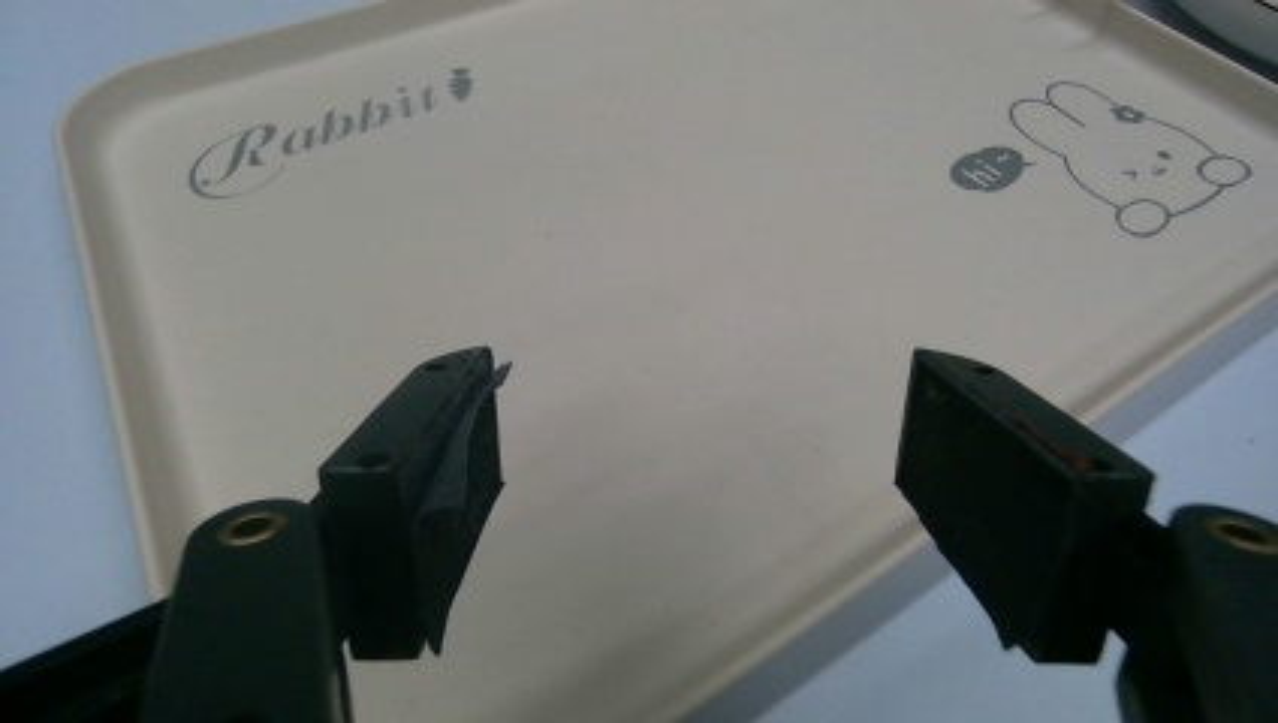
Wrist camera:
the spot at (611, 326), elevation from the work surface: 0 cm
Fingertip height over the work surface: 5 cm
